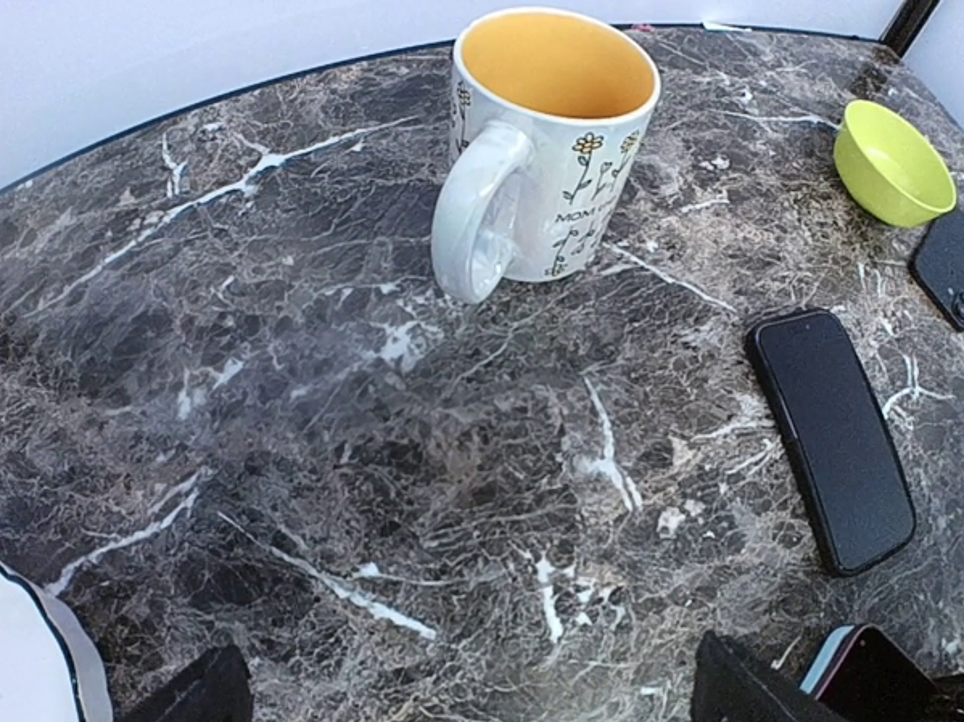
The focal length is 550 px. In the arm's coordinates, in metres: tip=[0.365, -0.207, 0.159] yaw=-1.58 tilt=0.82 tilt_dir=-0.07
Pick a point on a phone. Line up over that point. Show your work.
Phone: pixel (836, 438)
Going straight down, the gripper lands at: (450, 640)
Offset right in the picture ≈ 0.210 m
Offset up in the picture ≈ 0.086 m
Picture right, in the arm's axes = (cos(yaw), sin(yaw)) = (cos(-1.58), sin(-1.58)) = (-0.009, -1.000)
Picture up, in the arm's axes = (-sin(yaw), cos(yaw)) = (1.000, -0.009)
Move = offset right × picture right + offset up × picture up = 0.210 × (-0.009, -1.000) + 0.086 × (1.000, -0.009) = (0.084, -0.211) m
Goal = tip + move = (0.365, -0.207) + (0.084, -0.211) = (0.449, -0.418) m
Length of the move = √(0.084² + (-0.211)²) = 0.227 m
Lined up before moving (within 0.02 m)? 0.227 ≥ 0.02, so no
